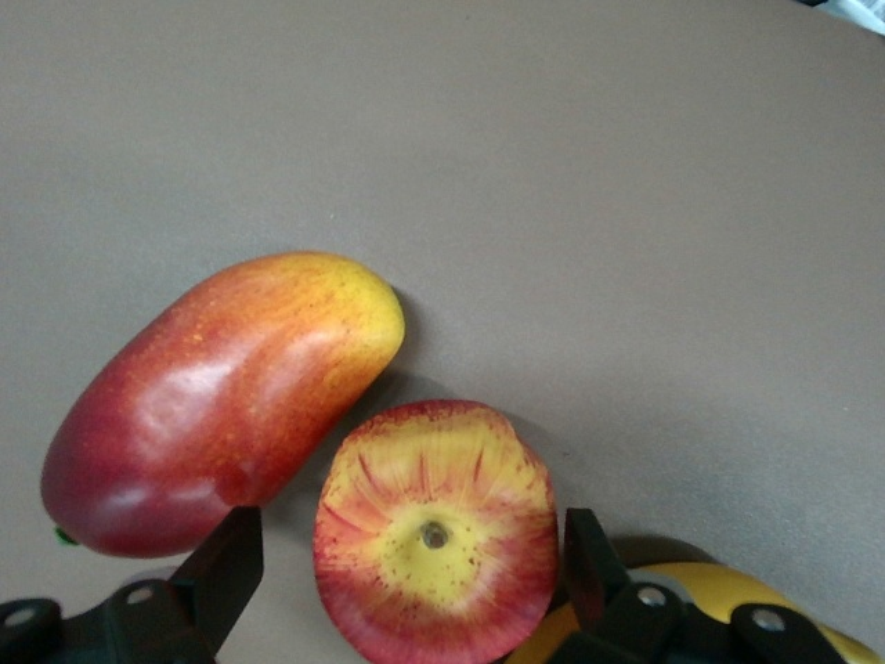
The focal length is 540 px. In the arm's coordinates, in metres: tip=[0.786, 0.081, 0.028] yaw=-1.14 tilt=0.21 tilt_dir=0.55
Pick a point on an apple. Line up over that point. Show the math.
Apple: at (433, 533)
Going straight down, the gripper lands at: (413, 540)
Offset right in the picture ≈ 0.009 m
Offset up in the picture ≈ 0.010 m
Picture right, in the arm's axes = (cos(yaw), sin(yaw)) = (cos(-1.14), sin(-1.14)) = (0.418, -0.909)
Picture up, in the arm's axes = (-sin(yaw), cos(yaw)) = (0.909, 0.418)
Move = offset right × picture right + offset up × picture up = 0.009 × (0.418, -0.909) + 0.010 × (0.909, 0.418) = (0.013, -0.004) m
Target = tip + move = (0.786, 0.081) + (0.013, -0.004) = (0.799, 0.077) m
Distance to move = √(0.013² + (-0.004)²) = 0.014 m
Lined up already (within 0.02 m)? 0.014 < 0.02, so yes
